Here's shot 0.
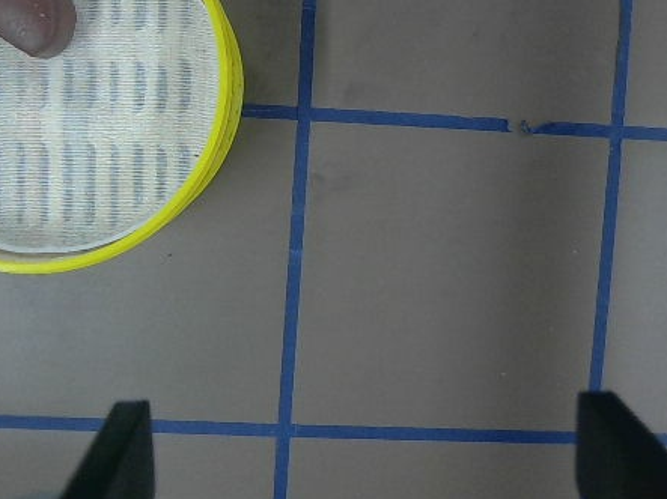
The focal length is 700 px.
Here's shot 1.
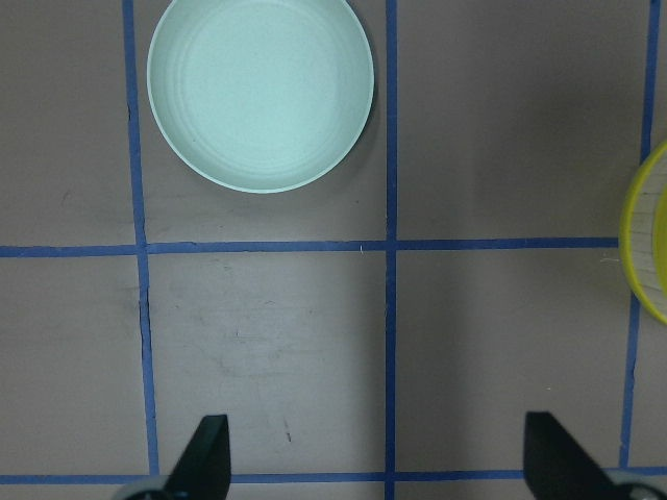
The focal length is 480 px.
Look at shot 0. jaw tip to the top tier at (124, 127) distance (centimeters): 29.6
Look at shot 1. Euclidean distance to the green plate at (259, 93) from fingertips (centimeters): 36.3
